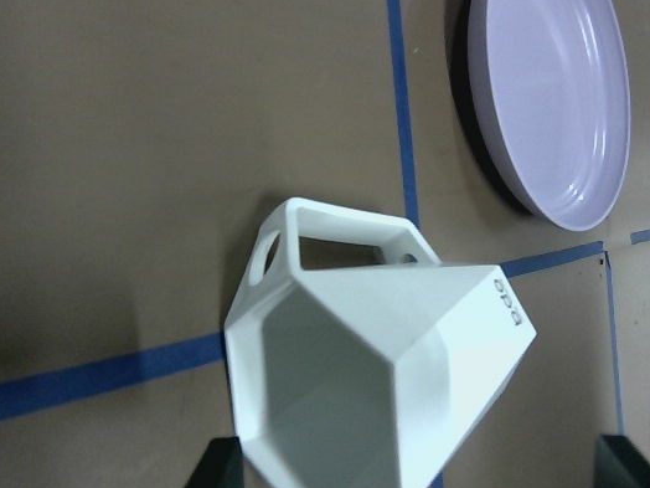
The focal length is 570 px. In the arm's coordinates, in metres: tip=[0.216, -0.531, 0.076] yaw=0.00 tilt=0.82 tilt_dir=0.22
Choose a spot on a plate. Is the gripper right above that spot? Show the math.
Plate: pixel (545, 49)
Spot straight below the gripper: (411, 440)
Gap right in the image ≈ 0.226 m
Gap up in the image ≈ 0.195 m
Image right, in the arm's axes = (cos(yaw), sin(yaw)) = (cos(0.00), sin(0.00)) = (1.000, 0.000)
Image up, in the arm's axes = (-sin(yaw), cos(yaw)) = (0.000, 1.000)
Move = gap right · image right + gap up · image up = 0.226 · (1.000, 0.000) + 0.195 · (0.000, 1.000) = (0.226, 0.195) m
New position = tip + move = (0.216, -0.531) + (0.226, 0.195) = (0.442, -0.336) m
Distance to move = √(0.226² + 0.195²) = 0.298 m
Lined up (within 0.02 m)? 0.298 ≥ 0.02, so no
